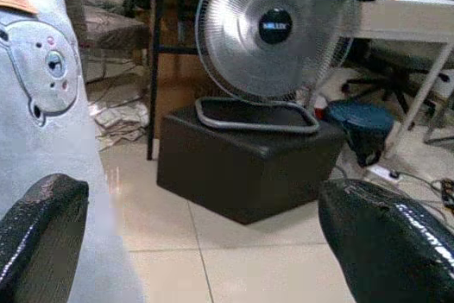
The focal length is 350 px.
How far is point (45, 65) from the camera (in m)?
0.249
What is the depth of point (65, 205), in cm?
8.1
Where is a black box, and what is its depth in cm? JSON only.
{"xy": [251, 166], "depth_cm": 97.3}
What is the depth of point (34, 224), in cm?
7.0
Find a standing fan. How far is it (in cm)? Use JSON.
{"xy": [273, 34], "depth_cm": 92.5}
